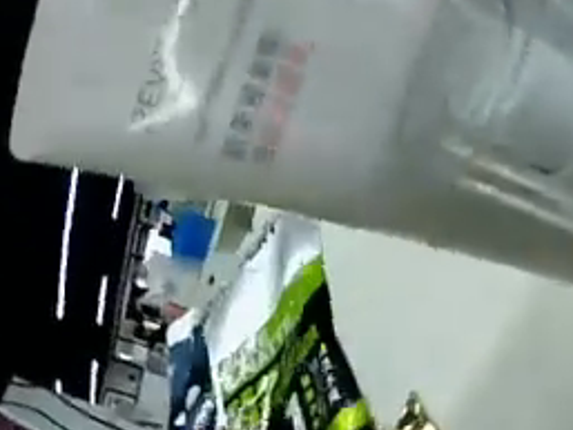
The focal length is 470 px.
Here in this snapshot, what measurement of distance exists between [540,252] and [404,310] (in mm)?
221

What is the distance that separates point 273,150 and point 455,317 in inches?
7.77

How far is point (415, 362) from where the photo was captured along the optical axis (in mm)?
265

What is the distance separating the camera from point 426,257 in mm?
292

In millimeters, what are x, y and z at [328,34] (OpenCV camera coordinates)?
(6, -29, 71)

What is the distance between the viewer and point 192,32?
0.073m

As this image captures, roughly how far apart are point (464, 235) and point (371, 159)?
2.7 centimetres

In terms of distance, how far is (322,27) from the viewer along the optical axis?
71 mm

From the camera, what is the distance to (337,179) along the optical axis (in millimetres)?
79

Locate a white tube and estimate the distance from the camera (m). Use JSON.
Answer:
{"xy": [199, 52], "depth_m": 0.074}

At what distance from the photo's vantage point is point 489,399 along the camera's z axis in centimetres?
18.8

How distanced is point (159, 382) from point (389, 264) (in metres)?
3.678

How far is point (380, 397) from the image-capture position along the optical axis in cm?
29.7

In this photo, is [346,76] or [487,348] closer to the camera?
[346,76]

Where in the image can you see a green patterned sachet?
[311, 386]

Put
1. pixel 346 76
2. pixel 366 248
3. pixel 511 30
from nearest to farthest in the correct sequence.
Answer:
1. pixel 511 30
2. pixel 346 76
3. pixel 366 248

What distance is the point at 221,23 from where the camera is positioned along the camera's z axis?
7.2 centimetres

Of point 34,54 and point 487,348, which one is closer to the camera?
point 34,54

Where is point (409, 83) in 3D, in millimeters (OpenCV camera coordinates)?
(19, -21, 71)
